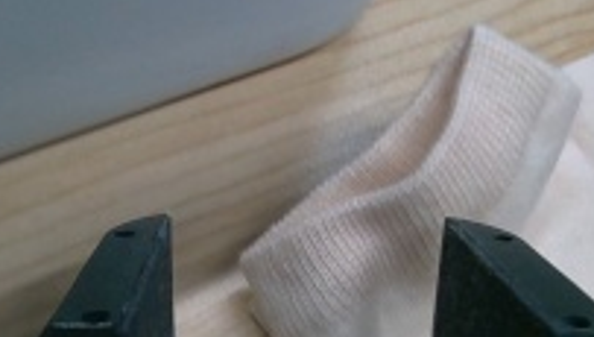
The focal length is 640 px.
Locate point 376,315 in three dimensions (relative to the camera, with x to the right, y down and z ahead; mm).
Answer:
(12, 23, 100)

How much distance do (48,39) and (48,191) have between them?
0.036 metres

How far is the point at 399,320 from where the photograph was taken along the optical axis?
10.0cm

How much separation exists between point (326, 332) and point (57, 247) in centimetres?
5.5

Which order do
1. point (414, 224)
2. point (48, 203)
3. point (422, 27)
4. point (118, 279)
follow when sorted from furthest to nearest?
point (422, 27) → point (48, 203) → point (414, 224) → point (118, 279)

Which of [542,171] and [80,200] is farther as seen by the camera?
[80,200]

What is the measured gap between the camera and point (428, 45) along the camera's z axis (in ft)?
0.592

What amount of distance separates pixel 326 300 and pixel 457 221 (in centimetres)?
2.9

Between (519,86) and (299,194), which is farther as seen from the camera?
(299,194)

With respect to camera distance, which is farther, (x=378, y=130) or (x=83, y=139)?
(x=378, y=130)

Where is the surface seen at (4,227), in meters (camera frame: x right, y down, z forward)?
(-0.058, 0.012, 0.121)

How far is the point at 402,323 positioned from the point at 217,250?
0.045 meters

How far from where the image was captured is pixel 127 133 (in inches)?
5.54

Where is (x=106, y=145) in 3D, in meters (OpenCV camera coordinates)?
(-0.042, -0.005, 0.138)

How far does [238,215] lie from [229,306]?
0.021 meters

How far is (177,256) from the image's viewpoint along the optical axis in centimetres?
12.8

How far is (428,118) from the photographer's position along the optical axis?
0.104 meters

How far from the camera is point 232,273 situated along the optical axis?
129 millimetres

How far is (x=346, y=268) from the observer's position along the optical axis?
0.336 feet

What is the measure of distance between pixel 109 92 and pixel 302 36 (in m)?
0.050

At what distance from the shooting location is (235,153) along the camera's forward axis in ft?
0.476

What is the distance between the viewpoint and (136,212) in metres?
0.130

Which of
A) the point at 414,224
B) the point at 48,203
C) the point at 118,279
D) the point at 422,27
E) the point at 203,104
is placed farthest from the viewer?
the point at 422,27
